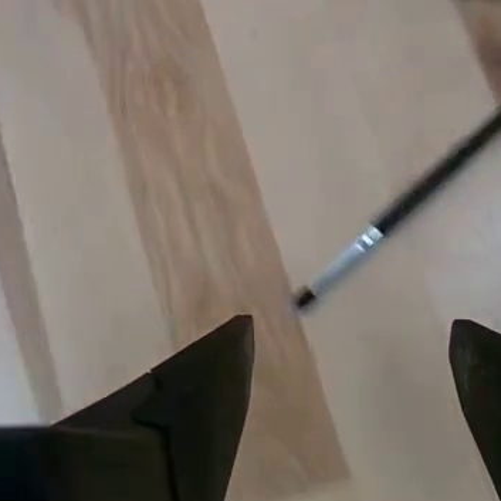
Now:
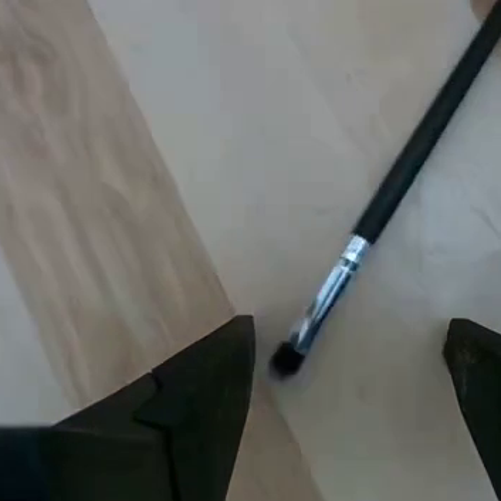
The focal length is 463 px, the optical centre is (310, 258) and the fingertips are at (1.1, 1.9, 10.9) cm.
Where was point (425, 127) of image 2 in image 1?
[438, 168]
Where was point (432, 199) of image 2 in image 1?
[434, 212]
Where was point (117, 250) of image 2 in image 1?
[210, 220]
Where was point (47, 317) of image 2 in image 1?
[157, 254]
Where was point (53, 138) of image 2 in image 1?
[179, 139]
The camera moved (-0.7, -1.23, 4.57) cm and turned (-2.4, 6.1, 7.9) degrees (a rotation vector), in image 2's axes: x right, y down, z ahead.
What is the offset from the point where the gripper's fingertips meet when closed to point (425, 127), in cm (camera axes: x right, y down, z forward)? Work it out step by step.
In image 1: (438, 168)
Lens distortion: small
With the camera's turn undone = (438, 168) rotated by (2.4, -6.1, -7.9) degrees = (373, 137)
Disparity in x = 373 - 425 = -52 px
Pixels from centre = 373 - 310 = 63 px
Depth = (focal length * move right - pixels from centre * move ahead) / disparity = (463 * (-0.7) - 63 * 4.57) / (-52) = (-324.1 - 287.91) / (-52) = -612.01 / (-52) = 11.8 cm
Right of the camera = (x - centre x) * depth / focal length = (425 - 310) * 11.8 / 463 = 2.9 cm
Down from the camera = (y - centre y) * depth / focal length = (127 - 258) * 11.8 / 463 = -3.3 cm
From the fingertips = (right, down, depth) - fingertips = (2.9, -3.3, 11.8) - (1.1, 1.9, 10.9) = (1.8, -5.2, 0.9) cm
Between the fingers? no
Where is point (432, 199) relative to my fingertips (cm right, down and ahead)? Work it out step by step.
In image 1: (434, 212)
Lens distortion: small
With the camera's turn undone = (434, 212) rotated by (2.4, -6.1, -7.9) degrees = (375, 181)
Disparity in x = 375 - 432 = -57 px
Pixels from centre = 375 - 310 = 65 px
Depth = (focal length * move right - pixels from centre * move ahead) / disparity = (463 * (-0.7) - 65 * 4.57) / (-57) = (-324.1 - 297.05) / (-57) = -621.15 / (-57) = 10.9 cm
Right of the camera = (x - centre x) * depth / focal length = (432 - 310) * 10.9 / 463 = 2.9 cm
Down from the camera = (y - centre y) * depth / focal length = (199 - 258) * 10.9 / 463 = -1.4 cm
From the fingertips = (right, down, depth) - fingertips = (2.9, -1.4, 10.9) - (1.1, 1.9, 10.9) = (1.8, -3.3, 0.0) cm
Between the fingers? no
